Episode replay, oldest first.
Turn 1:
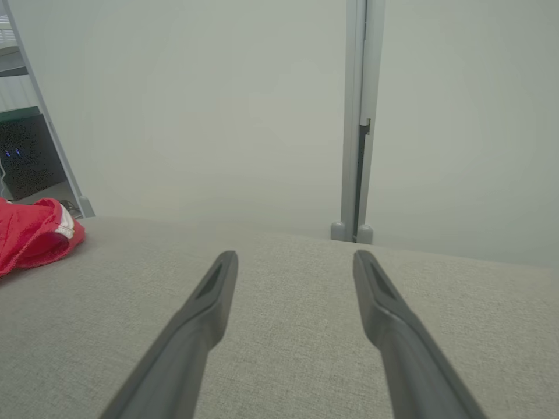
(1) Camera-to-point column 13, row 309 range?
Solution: 34.3 centimetres.
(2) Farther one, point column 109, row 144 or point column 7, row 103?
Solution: Point column 7, row 103.
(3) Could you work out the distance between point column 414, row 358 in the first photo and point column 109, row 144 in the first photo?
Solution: 109.0 centimetres.
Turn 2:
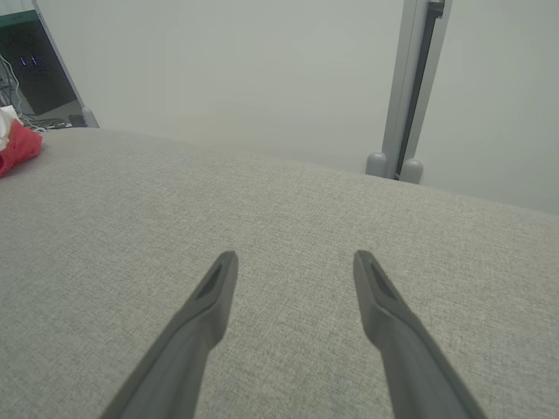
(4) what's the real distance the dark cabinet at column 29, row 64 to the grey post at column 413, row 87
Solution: 227.5 centimetres.
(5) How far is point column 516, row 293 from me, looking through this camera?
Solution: 16.3 centimetres.
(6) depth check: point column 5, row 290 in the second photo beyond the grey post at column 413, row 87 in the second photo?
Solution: No.
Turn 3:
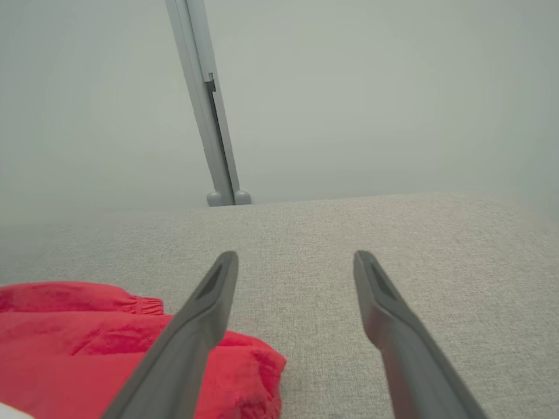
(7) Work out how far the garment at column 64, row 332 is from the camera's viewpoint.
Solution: 17.2 centimetres.
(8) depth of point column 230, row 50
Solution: 58.5 centimetres.
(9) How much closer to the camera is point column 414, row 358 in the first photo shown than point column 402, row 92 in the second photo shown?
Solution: 45.8 centimetres.
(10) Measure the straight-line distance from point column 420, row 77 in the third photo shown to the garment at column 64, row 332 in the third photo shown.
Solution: 68.0 centimetres.
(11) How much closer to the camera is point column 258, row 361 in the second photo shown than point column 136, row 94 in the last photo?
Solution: 49.6 centimetres.
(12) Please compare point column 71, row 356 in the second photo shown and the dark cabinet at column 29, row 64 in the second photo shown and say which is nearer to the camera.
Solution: Point column 71, row 356 in the second photo shown.
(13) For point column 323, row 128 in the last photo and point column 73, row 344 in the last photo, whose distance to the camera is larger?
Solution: Point column 323, row 128 in the last photo.
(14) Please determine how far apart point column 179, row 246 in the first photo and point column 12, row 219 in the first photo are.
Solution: 24.6 centimetres.
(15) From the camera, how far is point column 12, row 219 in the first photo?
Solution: 42.9 centimetres.
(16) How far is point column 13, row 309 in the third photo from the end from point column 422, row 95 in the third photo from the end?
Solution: 74.5 centimetres.
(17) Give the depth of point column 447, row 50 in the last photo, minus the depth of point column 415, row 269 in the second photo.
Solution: 37.8 centimetres.
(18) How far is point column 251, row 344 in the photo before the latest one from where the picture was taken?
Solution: 14.7 centimetres.
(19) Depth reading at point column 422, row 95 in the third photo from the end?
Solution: 58.5 centimetres.
